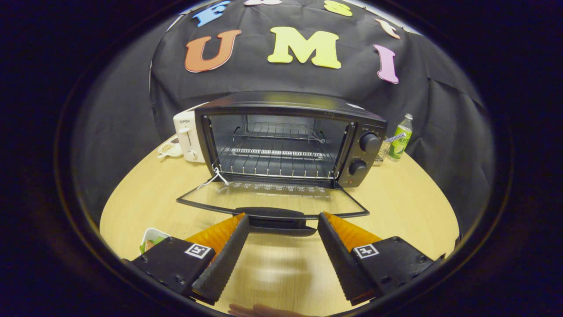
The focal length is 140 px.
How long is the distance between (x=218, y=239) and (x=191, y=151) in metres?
0.311

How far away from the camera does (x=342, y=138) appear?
231 mm

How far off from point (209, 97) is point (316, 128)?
1.644ft

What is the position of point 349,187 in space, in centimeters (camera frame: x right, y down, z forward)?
(14.2, 6.7, 28.7)

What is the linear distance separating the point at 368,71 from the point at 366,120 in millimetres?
585

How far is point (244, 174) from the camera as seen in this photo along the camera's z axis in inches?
11.48

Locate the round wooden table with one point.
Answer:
(396,194)

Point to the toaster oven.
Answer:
(290, 138)

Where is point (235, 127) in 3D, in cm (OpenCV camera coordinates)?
(-13.7, -10.5, 36.4)

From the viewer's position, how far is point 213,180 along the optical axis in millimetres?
286

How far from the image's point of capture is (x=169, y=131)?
56.7 cm

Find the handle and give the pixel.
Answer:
[275, 219]

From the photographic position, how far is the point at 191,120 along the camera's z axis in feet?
0.851

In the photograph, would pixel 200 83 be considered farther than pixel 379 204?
Yes

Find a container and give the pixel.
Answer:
(152, 236)

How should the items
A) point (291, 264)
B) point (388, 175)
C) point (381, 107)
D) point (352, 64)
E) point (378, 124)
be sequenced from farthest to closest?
point (381, 107)
point (352, 64)
point (388, 175)
point (378, 124)
point (291, 264)

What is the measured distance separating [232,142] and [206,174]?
0.114m

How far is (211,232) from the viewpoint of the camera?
93 millimetres

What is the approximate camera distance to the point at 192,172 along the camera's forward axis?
0.305 metres

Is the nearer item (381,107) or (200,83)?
(200,83)

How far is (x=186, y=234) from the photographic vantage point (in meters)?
0.164
